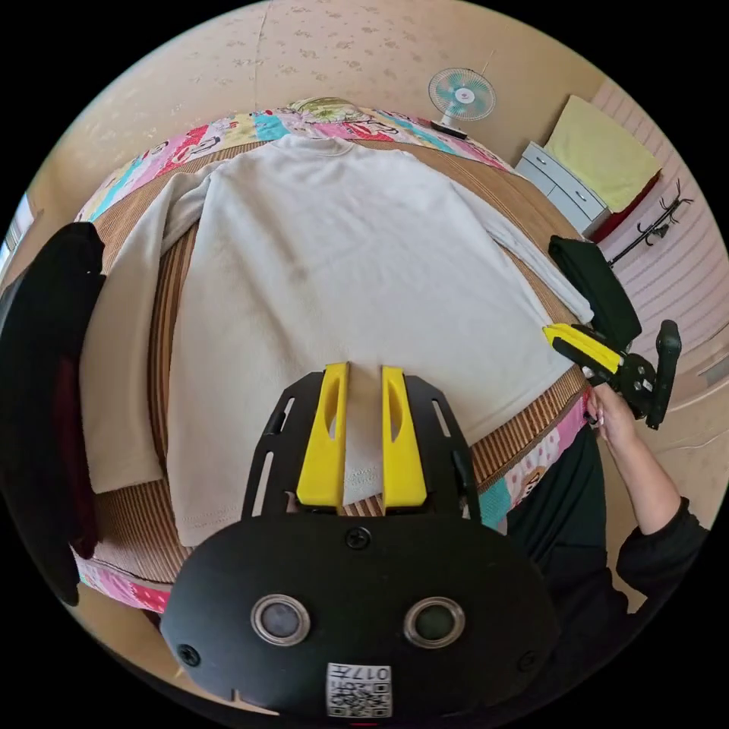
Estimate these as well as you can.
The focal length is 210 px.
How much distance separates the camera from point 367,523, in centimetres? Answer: Roughly 5 centimetres from the viewpoint.
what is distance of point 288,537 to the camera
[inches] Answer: That's 2 inches.
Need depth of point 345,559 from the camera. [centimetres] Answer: It's about 4 centimetres away.
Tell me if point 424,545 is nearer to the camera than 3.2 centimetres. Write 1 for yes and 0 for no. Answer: 0
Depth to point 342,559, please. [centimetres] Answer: About 4 centimetres.
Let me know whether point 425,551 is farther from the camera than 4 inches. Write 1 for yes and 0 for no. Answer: 0
